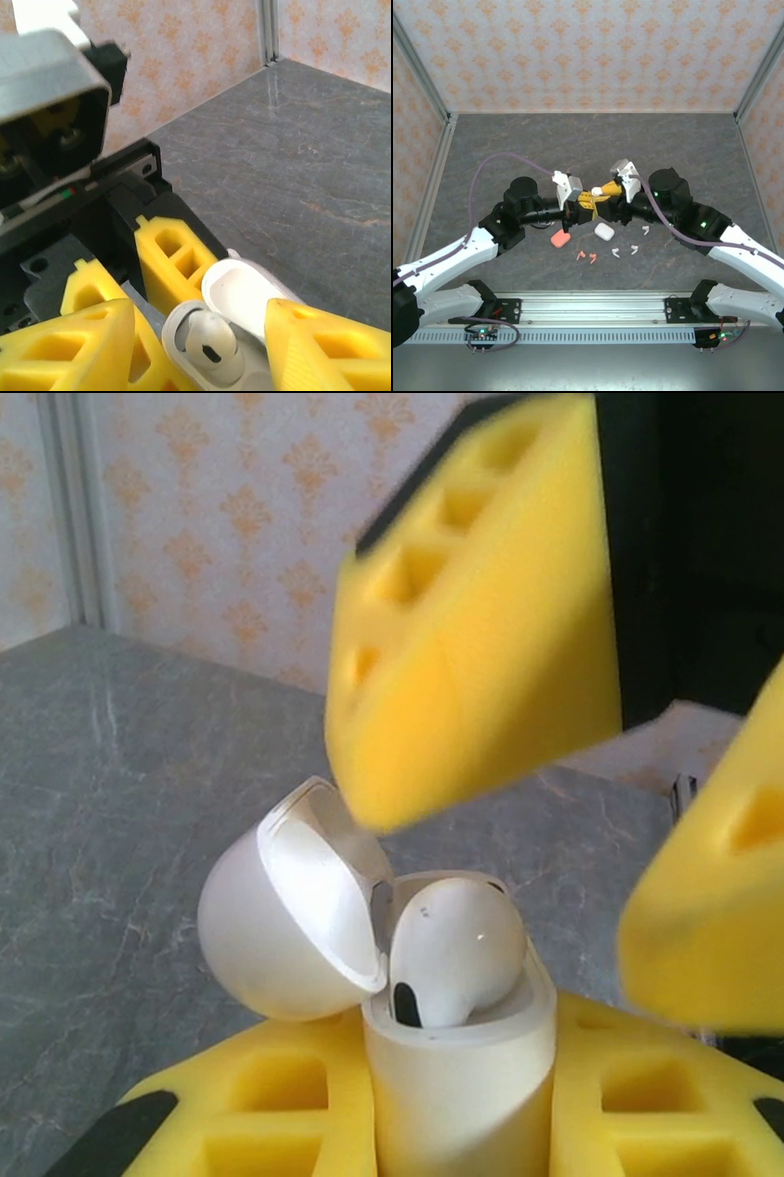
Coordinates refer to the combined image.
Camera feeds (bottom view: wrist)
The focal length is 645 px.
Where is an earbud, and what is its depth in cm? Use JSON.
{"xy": [457, 950], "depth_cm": 6.8}
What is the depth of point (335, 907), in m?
0.068
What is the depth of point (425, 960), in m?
0.067
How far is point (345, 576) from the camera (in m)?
0.092
